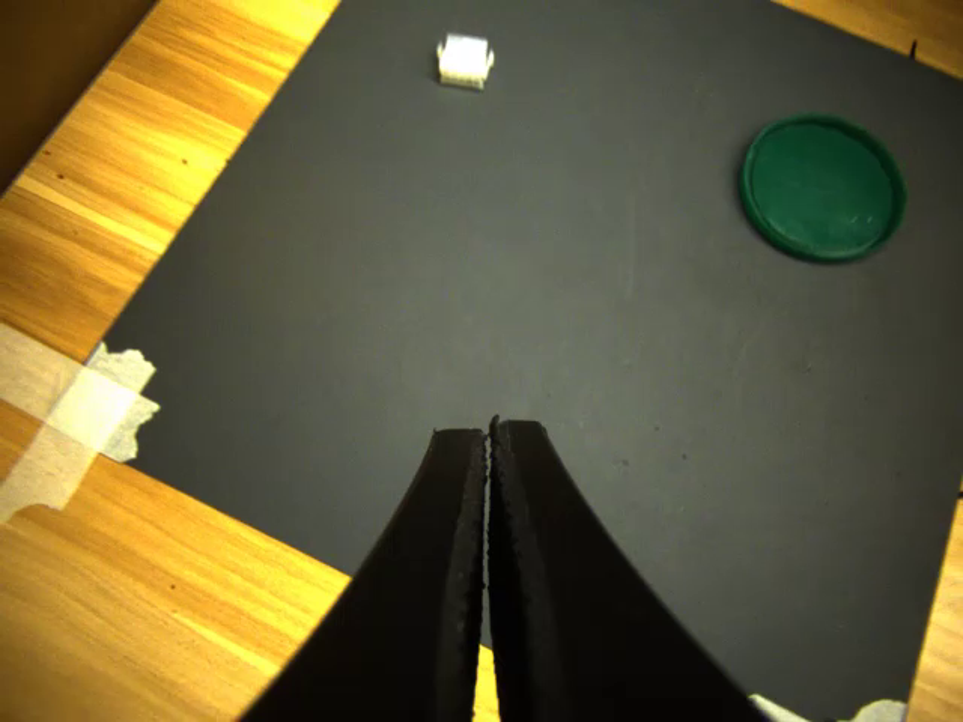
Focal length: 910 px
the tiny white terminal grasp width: 0.025m.
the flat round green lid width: 0.070m.
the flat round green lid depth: 0.397m.
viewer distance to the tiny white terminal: 0.405m.
